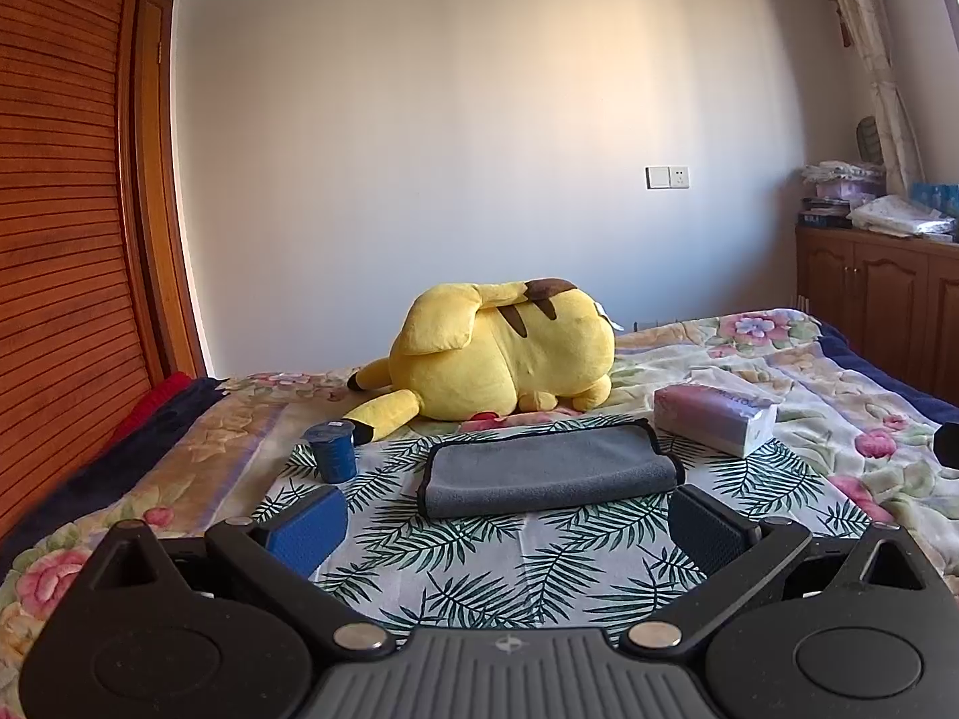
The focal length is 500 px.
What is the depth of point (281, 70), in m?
1.512
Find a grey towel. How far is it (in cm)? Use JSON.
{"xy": [560, 479], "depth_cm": 56.0}
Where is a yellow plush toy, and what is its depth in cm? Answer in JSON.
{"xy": [500, 349], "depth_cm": 82.6}
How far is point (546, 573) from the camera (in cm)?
42.4
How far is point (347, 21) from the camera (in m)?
1.474
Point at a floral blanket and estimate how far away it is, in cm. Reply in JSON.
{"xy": [847, 455], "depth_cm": 57.4}
